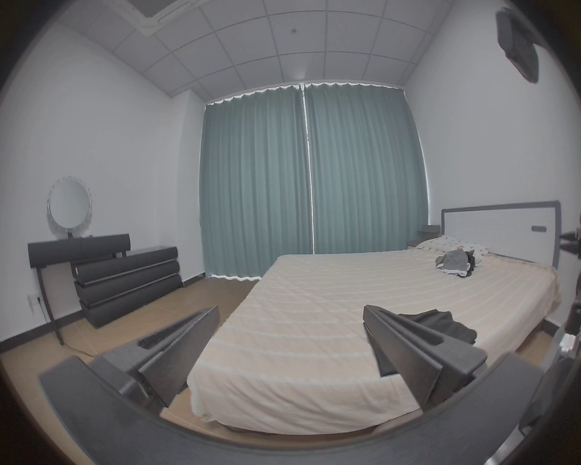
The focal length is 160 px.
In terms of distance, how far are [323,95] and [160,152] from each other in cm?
245.4

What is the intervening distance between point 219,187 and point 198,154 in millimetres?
672

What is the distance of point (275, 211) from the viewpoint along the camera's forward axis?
6.662 ft

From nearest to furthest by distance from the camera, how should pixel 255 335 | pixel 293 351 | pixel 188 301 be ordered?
1. pixel 293 351
2. pixel 255 335
3. pixel 188 301

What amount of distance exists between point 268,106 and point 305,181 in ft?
4.355

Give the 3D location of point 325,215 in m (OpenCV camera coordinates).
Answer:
(0.442, -0.217, 1.965)

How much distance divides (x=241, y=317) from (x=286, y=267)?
28.43 inches

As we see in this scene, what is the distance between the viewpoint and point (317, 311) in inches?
21.91

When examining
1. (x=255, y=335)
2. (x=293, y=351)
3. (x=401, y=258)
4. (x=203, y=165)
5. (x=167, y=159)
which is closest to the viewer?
(x=293, y=351)

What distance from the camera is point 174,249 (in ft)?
5.501

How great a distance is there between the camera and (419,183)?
176.0cm

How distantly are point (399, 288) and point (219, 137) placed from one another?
9.009 feet

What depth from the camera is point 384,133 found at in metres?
1.769

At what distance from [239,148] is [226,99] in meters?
1.059

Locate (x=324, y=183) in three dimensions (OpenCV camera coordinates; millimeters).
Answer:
(437, -627, 1935)

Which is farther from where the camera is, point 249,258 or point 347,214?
point 249,258

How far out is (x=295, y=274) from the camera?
1016 mm

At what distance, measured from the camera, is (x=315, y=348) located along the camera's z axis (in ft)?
1.183

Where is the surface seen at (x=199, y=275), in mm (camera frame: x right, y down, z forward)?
(-1315, 623, 2061)

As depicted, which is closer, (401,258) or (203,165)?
(401,258)

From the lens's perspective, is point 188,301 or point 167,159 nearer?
point 188,301

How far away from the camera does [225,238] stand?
2.130 m

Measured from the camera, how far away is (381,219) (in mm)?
1878
